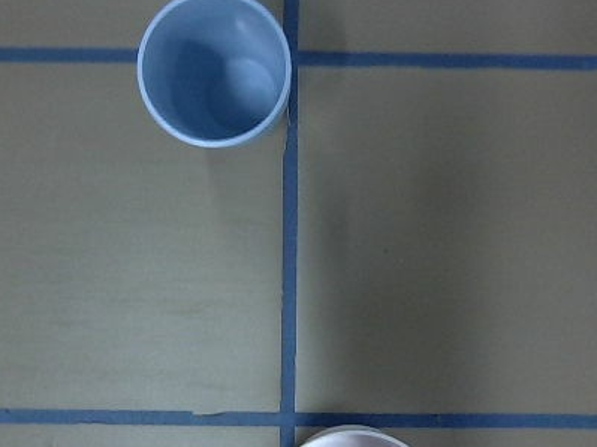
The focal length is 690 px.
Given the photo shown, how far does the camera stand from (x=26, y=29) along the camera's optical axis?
46.6 centimetres

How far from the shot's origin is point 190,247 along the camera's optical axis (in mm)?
469

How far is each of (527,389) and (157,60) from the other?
0.32 metres

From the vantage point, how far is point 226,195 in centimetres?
46.7

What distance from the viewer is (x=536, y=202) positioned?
0.46 m

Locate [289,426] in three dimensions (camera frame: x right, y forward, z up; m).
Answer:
(-0.006, 0.471, -0.139)

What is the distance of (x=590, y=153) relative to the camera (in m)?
0.46

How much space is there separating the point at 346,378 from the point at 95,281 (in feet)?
0.60

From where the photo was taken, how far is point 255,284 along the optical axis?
0.47 meters

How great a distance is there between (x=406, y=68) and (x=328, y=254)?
0.441 ft

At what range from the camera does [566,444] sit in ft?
1.52

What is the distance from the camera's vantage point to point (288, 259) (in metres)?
0.47

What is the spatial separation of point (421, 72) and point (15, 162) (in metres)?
0.28

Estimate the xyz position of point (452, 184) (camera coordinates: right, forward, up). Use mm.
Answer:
(103, 461, 26)

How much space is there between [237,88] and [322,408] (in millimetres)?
223

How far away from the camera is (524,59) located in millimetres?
456

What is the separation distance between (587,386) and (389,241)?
16.7cm

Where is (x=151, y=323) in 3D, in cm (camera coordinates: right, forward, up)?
(-9.9, 47.2, -6.8)
